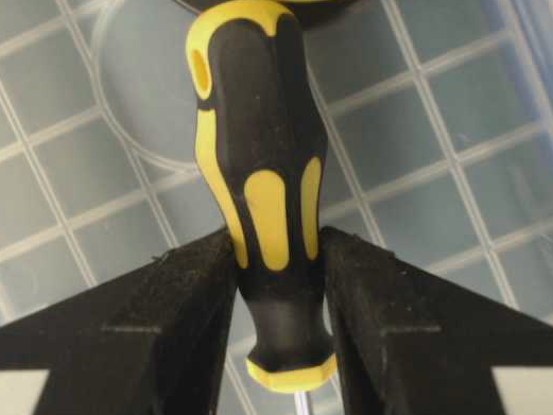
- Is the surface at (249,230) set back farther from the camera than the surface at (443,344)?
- Yes
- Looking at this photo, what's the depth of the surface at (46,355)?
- About 8 centimetres
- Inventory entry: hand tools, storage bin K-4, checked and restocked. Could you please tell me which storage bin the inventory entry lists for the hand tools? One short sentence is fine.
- The hand tools are listed in storage bin K-4.
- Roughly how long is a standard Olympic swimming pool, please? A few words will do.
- About 50 metres
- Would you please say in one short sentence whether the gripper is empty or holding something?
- The gripper is holding something between its fingers.
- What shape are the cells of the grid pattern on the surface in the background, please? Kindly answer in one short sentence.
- The cells of the grid are roughly square.
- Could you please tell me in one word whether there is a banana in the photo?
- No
